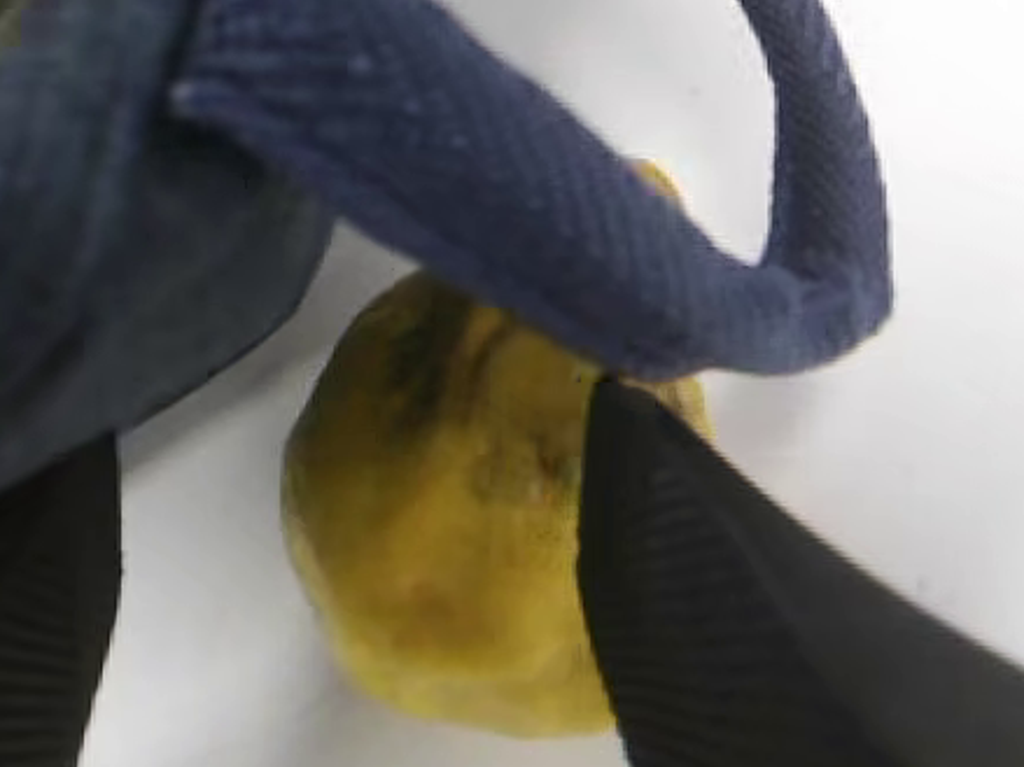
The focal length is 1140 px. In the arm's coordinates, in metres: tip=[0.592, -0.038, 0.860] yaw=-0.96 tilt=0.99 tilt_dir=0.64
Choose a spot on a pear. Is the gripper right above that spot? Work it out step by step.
Pear: at (463, 516)
Spot straight below the gripper: (364, 577)
Gap right in the picture ≈ 0.013 m
Gap up in the picture ≈ 0.005 m
Picture right, in the arm's axes = (cos(yaw), sin(yaw)) = (cos(-0.96), sin(-0.96)) = (0.574, -0.819)
Picture up, in the arm's axes = (-sin(yaw), cos(yaw)) = (0.819, 0.574)
Move = gap right × picture right + gap up × picture up = 0.013 × (0.574, -0.819) + 0.005 × (0.819, 0.574) = (0.012, -0.008) m
Goal = tip + move = (0.592, -0.038) + (0.012, -0.008) = (0.604, -0.046) m
Distance to move = √(0.012² + (-0.008)²) = 0.014 m
Lined up (within 0.02 m)? 0.014 < 0.02, so yes
